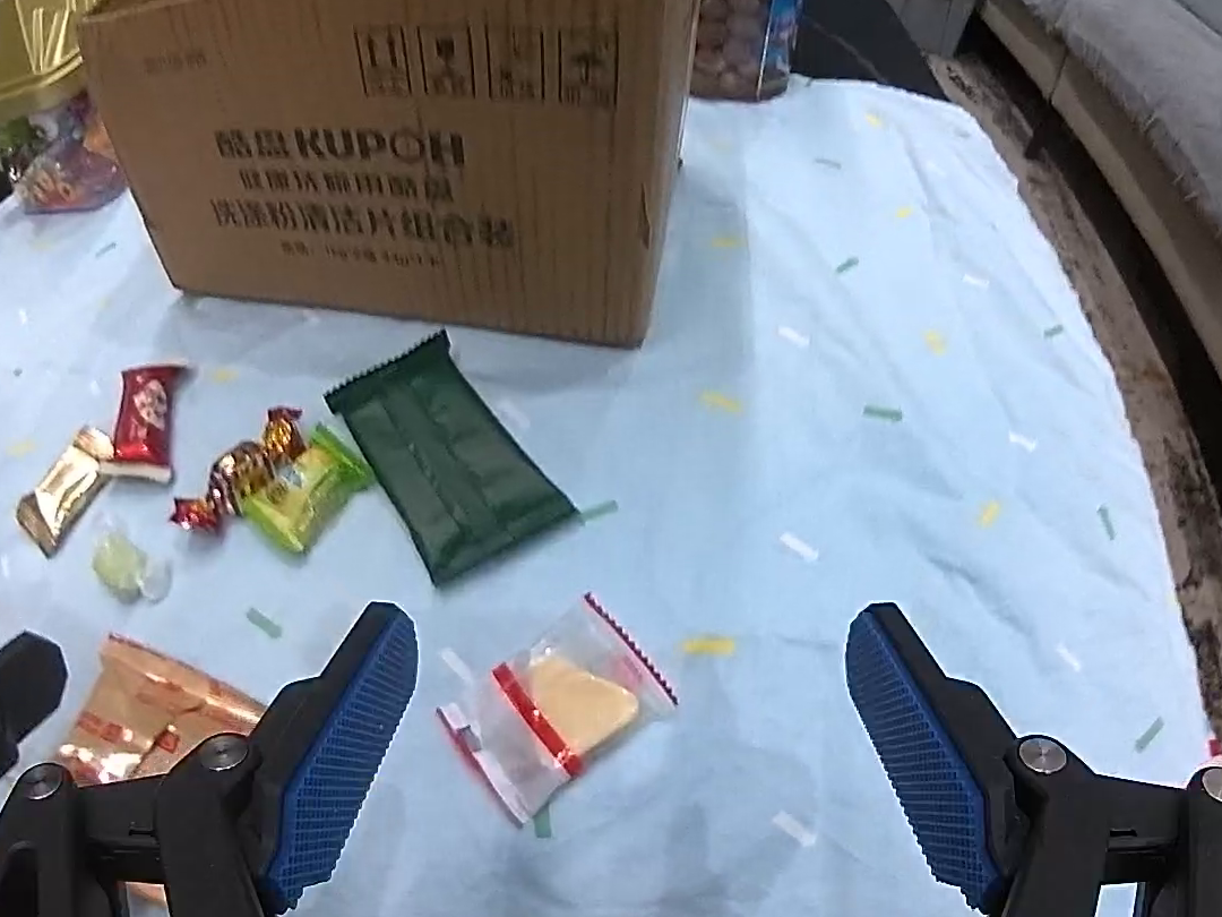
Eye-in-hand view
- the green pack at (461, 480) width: 1.8 inches
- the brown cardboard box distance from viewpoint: 7.7 inches
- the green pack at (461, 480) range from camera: 9.0 inches
